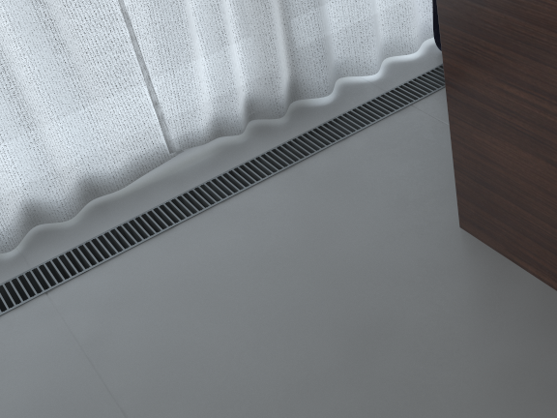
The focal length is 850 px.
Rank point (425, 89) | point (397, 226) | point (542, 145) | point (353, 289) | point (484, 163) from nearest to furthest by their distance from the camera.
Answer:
point (542, 145)
point (484, 163)
point (353, 289)
point (397, 226)
point (425, 89)

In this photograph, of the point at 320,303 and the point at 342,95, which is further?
the point at 342,95

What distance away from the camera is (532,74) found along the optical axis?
140cm

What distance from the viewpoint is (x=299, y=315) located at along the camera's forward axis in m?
1.74

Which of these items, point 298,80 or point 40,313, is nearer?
point 40,313

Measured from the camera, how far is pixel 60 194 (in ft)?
6.98

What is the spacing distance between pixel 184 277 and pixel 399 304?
1.64 feet

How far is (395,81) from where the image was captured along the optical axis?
7.97 ft

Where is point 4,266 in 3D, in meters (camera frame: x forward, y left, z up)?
(2.09, 0.65, -0.14)

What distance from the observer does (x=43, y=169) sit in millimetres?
2081

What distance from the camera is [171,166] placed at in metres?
2.30

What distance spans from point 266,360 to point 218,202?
56 centimetres

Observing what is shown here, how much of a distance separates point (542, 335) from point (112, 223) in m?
1.09

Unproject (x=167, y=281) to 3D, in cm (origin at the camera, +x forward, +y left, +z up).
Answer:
(192, 24, -16)

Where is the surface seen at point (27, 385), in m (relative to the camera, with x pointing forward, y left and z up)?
(1.75, 0.49, -0.35)

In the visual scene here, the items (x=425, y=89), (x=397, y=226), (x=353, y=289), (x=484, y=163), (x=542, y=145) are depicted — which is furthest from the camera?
(x=425, y=89)

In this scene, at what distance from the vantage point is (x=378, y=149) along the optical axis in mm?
2168

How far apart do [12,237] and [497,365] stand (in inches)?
47.3

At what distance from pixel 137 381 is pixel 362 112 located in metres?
1.00

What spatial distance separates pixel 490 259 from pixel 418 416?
42cm

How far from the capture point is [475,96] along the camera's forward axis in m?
1.58

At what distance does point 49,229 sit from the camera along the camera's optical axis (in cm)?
218

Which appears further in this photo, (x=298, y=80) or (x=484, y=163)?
(x=298, y=80)
